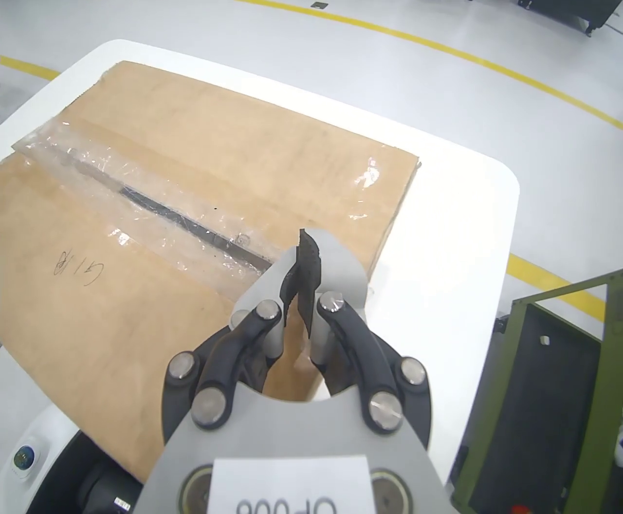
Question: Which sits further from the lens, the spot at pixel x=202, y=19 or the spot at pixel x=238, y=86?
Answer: spot at pixel x=202, y=19

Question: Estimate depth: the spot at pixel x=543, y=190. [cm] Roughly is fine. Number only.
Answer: 106

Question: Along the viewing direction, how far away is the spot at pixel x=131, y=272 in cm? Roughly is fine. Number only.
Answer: 15

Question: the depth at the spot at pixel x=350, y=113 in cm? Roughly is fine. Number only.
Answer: 42

